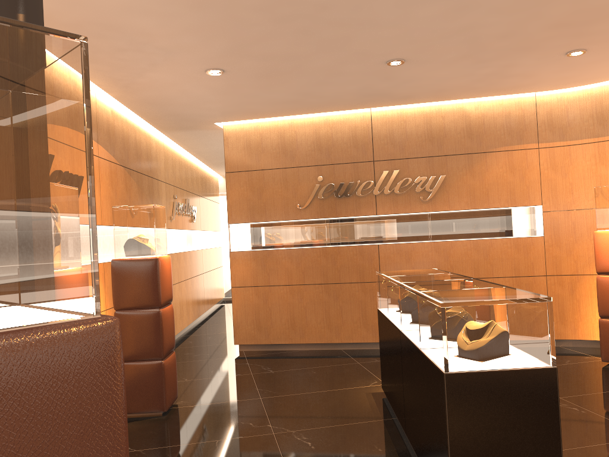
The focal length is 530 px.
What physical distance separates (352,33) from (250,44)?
90 cm

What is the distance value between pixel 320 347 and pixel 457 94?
12.7ft

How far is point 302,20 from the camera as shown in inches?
163

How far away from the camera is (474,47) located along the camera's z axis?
497 cm

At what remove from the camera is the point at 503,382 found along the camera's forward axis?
9.22 feet

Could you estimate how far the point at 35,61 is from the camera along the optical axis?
0.88 m

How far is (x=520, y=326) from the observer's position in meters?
2.82

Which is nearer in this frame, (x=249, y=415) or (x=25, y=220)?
(x=25, y=220)

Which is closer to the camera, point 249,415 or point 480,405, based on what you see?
point 480,405

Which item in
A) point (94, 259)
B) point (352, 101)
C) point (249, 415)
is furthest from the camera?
point (352, 101)

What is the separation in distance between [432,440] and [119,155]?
16.1ft

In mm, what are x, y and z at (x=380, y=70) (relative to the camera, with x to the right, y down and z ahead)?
(802, -1657, 5534)

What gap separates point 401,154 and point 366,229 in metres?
1.13

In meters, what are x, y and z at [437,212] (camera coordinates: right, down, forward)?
(1.80, -0.21, 7.13)

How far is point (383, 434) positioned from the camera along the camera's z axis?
13.9 feet

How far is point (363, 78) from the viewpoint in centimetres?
580

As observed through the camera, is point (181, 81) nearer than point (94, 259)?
No

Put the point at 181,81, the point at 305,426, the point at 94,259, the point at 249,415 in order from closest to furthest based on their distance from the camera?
1. the point at 94,259
2. the point at 305,426
3. the point at 249,415
4. the point at 181,81

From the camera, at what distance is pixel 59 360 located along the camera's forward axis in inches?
33.2

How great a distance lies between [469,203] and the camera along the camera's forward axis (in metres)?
7.04

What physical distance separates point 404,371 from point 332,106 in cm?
405

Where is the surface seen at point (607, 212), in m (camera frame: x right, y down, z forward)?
(3.36, -0.18, 5.84)

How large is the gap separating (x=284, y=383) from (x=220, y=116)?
3636 millimetres
